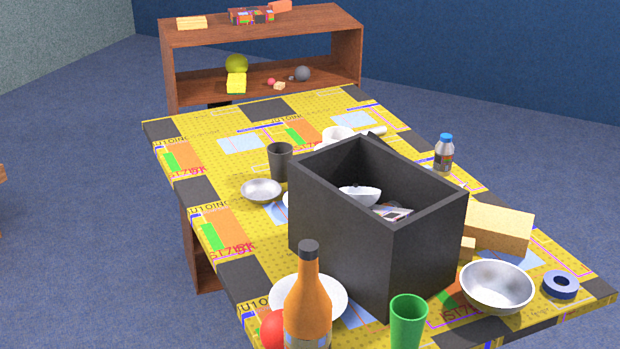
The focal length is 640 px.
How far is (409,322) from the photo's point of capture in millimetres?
1060

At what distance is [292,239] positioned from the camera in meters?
1.37

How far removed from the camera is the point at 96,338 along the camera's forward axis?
7.570 feet

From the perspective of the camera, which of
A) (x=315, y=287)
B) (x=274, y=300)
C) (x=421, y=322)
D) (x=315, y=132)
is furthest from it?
(x=315, y=132)

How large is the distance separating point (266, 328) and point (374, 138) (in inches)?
32.08

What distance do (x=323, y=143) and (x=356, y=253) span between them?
44.8cm

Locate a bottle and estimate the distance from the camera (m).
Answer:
[443, 155], 1.626 m

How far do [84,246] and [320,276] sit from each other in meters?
1.78

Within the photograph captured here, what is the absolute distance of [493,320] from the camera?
1.22 m

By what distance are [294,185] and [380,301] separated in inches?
11.34

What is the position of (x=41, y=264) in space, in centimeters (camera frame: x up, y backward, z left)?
(-37.2, -265.9, 111.2)

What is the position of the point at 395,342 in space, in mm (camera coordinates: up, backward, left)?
(-289, -1105, -147)

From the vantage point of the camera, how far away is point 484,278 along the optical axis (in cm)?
129.4

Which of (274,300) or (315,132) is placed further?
(315,132)

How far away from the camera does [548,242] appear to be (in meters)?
1.43

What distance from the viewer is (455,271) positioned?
4.239 ft

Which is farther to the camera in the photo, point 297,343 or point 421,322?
point 421,322

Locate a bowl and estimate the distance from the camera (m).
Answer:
(261,190), 1.587 m

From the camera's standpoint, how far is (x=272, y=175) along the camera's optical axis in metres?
1.62
